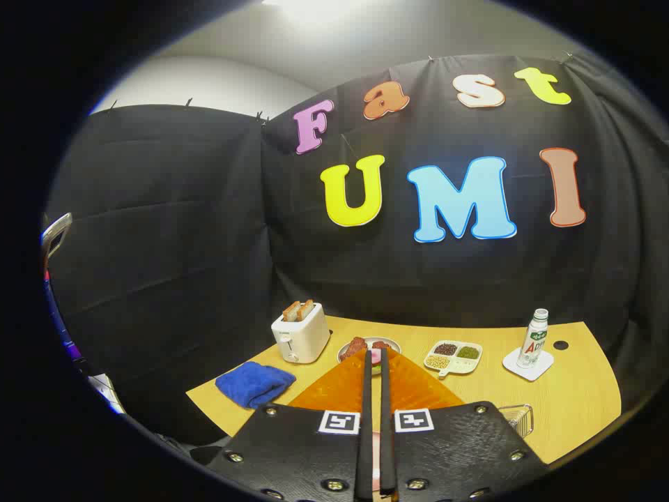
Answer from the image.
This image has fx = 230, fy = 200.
more distant of the spot at (231, 355) / the spot at (498, 116): The spot at (231, 355)
the spot at (241, 295) vs the spot at (454, 146) farther: The spot at (241, 295)
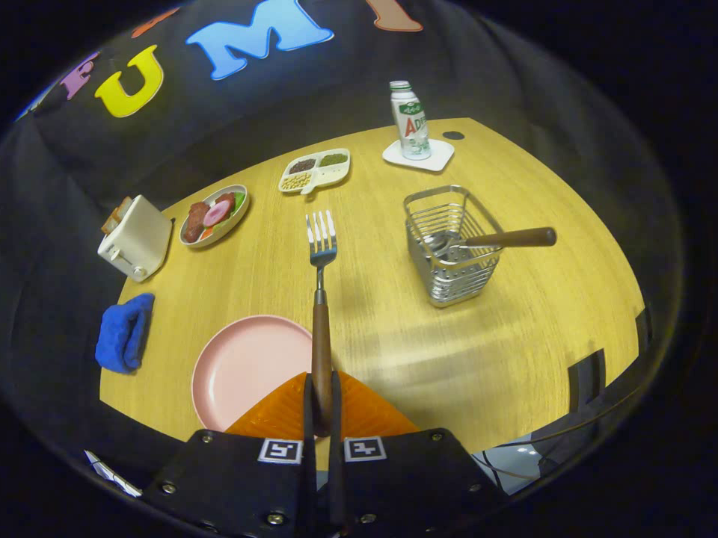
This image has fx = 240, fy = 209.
more distant of the fork located at (321, 299) / the pink round plate located at (243, 369): The pink round plate
the spot at (184, 383) vs the spot at (467, 344) farther: The spot at (184, 383)
